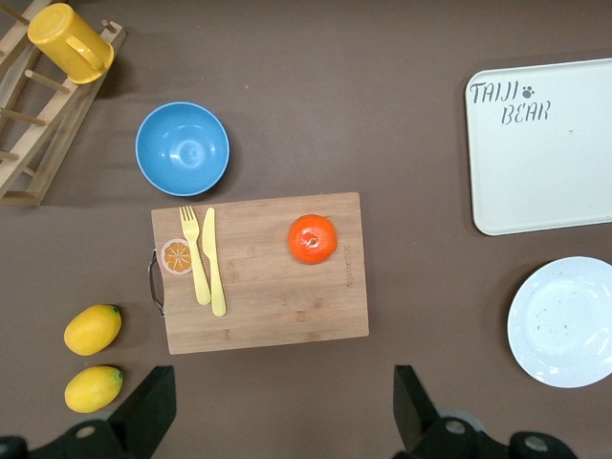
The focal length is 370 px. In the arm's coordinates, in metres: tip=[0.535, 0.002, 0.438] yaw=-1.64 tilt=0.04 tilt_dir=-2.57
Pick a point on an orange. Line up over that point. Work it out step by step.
Orange: pixel (311, 239)
Where the gripper would land: (295, 244)
Error right in the image ≈ 0.023 m
Error up in the image ≈ 0.007 m
Image right, in the arm's axes = (cos(yaw), sin(yaw)) = (cos(-1.64), sin(-1.64)) = (-0.069, -0.998)
Image up, in the arm's axes = (-sin(yaw), cos(yaw)) = (0.998, -0.069)
Move = error right × image right + error up × image up = 0.023 × (-0.069, -0.998) + 0.007 × (0.998, -0.069) = (0.005, -0.023) m
Goal = tip + move = (0.535, 0.002) + (0.005, -0.023) = (0.540, -0.021) m
Length of the move = √(0.005² + (-0.023)²) = 0.024 m
Lined up already (within 0.02 m)? 0.024 ≥ 0.02, so no
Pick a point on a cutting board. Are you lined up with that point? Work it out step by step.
Cutting board: pixel (283, 300)
Where the gripper would land: (295, 244)
Error right in the image ≈ -0.023 m
Error up in the image ≈ -0.100 m
Image right, in the arm's axes = (cos(yaw), sin(yaw)) = (cos(-1.64), sin(-1.64)) = (-0.069, -0.998)
Image up, in the arm's axes = (-sin(yaw), cos(yaw)) = (0.998, -0.069)
Move = error right × image right + error up × image up = -0.023 × (-0.069, -0.998) + (-0.100) × (0.998, -0.069) = (-0.098, 0.030) m
Goal = tip + move = (0.535, 0.002) + (-0.098, 0.030) = (0.437, 0.032) m
Length of the move = √((-0.098)² + 0.030²) = 0.102 m
Lined up (within 0.02 m)? 0.102 ≥ 0.02, so no
